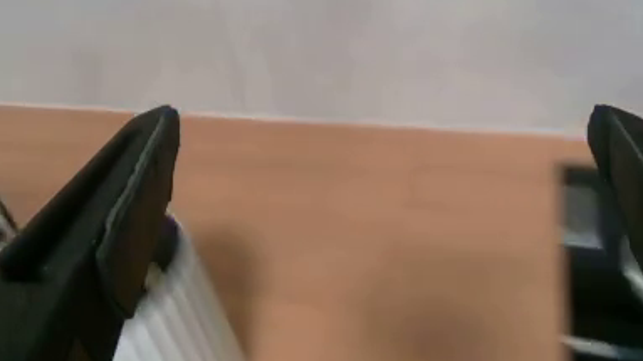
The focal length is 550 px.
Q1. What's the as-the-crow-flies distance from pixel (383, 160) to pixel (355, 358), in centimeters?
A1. ~30.7cm

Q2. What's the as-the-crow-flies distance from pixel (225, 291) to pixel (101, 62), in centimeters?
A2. ~55.2cm

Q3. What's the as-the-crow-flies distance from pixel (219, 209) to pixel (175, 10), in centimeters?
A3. ~32.7cm

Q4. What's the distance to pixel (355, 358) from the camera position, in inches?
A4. ~21.2in

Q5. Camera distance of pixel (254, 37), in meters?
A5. ~0.819m

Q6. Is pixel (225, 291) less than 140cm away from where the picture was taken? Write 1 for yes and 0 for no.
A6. 1

